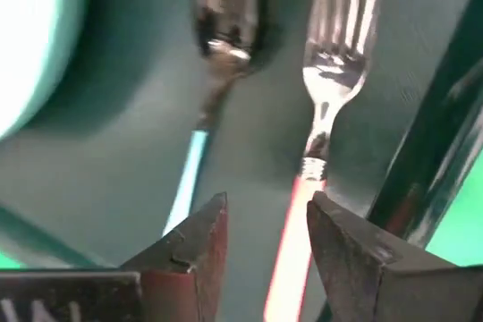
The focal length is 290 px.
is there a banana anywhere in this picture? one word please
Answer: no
How much more forward travel do the fingers need to be level with the point at (321, 106)?
Answer: 3.6 centimeters from the fingertips.
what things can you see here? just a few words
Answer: fork, blue-handled utensil, white rounded dish, gripper fingers
Report the distance the red handle at (286, 246) lies ahead of the fingertips along the gripper's heading.
Answer: The red handle at (286, 246): 2.8 centimeters.
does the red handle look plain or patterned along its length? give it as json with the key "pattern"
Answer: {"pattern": "plain"}
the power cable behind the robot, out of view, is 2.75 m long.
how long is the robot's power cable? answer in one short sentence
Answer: the power cable is 2.75 m long.
